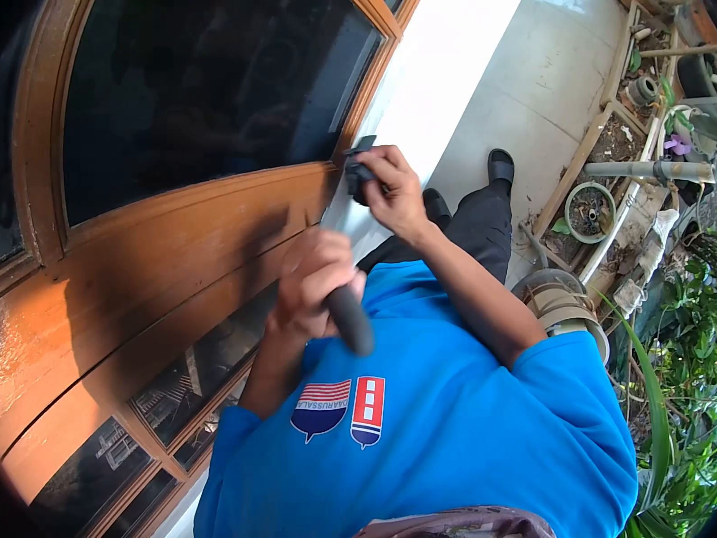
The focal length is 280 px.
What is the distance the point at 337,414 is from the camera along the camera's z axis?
8.87 inches

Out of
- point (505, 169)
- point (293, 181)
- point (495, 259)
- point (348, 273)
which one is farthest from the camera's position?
point (505, 169)

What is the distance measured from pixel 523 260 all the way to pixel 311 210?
1086 mm

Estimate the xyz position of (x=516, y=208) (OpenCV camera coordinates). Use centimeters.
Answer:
(66.9, -25.5, 101.9)

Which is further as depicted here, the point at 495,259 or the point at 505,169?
the point at 505,169

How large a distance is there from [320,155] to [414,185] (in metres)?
0.154

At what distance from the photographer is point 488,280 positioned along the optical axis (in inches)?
13.38

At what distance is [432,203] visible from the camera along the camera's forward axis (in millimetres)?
1105

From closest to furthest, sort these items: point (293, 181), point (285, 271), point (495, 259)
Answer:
point (285, 271)
point (293, 181)
point (495, 259)

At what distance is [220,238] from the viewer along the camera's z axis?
0.779 feet

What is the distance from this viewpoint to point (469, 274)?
0.342 meters

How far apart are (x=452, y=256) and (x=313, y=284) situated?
222 millimetres

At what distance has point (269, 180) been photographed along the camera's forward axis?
10.75 inches

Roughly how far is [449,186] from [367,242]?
1.567 feet

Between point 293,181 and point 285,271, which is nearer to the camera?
point 285,271

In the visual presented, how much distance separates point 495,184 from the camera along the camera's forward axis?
0.957 m

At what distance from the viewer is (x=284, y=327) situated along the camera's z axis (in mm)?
282

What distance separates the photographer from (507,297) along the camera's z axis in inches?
12.85

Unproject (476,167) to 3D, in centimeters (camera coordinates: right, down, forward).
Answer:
(47.4, -40.8, 98.5)

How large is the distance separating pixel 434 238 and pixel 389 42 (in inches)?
11.57

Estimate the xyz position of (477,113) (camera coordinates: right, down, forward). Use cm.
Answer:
(48.2, -63.6, 92.2)

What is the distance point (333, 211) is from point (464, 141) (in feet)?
2.525
